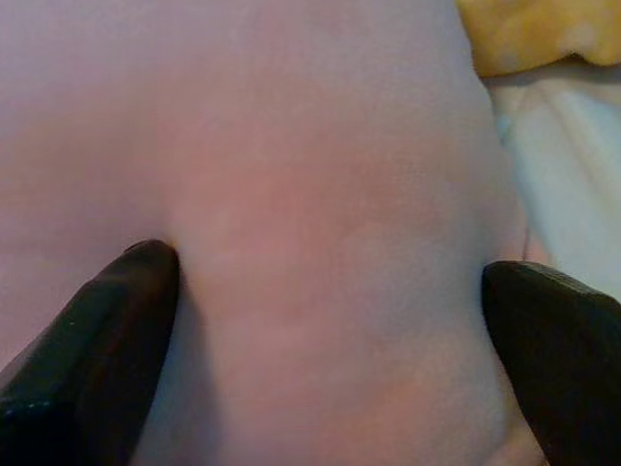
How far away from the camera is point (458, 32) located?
11.5 centimetres

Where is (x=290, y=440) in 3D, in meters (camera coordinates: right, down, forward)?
(-0.004, 0.037, 0.082)

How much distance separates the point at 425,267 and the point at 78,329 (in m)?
0.062

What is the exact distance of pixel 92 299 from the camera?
0.236ft

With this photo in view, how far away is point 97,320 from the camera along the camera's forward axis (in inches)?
2.64

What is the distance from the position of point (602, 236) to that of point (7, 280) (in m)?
0.162

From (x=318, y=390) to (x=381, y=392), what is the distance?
0.037 feet

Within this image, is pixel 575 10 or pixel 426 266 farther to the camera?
pixel 575 10

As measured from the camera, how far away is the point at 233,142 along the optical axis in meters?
0.093

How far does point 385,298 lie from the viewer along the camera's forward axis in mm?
87

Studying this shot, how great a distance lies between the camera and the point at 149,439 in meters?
0.086

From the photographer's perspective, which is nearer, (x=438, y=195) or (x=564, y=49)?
(x=438, y=195)

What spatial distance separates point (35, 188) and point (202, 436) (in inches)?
2.41

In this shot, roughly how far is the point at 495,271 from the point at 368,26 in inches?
2.33

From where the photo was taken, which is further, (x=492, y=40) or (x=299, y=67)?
(x=492, y=40)

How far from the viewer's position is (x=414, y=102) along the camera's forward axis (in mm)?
99

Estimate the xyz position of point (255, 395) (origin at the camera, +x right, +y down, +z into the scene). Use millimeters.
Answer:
(-10, 30, 85)

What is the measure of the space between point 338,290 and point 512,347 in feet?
0.117

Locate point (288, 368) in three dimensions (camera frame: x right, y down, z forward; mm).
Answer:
(-4, 25, 84)

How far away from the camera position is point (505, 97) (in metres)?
0.180

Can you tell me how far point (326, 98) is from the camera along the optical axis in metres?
0.095
